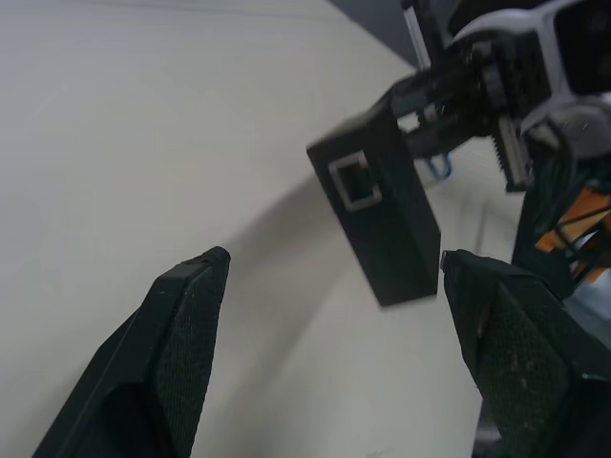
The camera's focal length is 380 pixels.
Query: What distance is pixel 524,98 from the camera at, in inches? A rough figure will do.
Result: Roughly 6 in
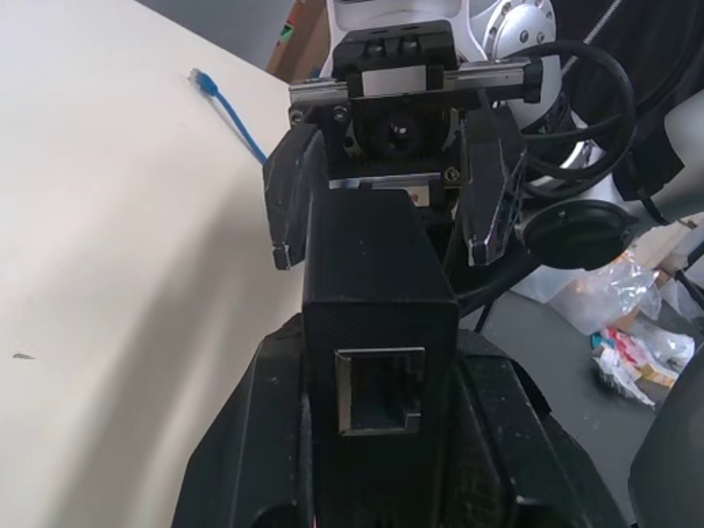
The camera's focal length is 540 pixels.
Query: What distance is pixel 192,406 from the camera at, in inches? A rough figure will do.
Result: Roughly 9 in
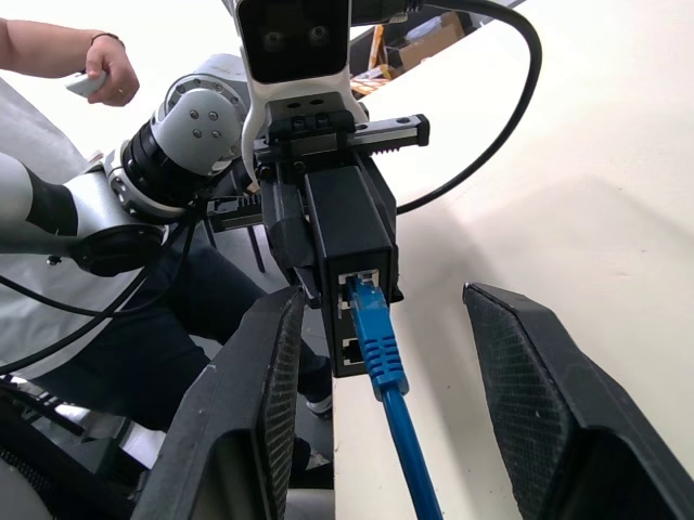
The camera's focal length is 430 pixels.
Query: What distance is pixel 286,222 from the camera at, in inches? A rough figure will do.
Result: Roughly 5 in
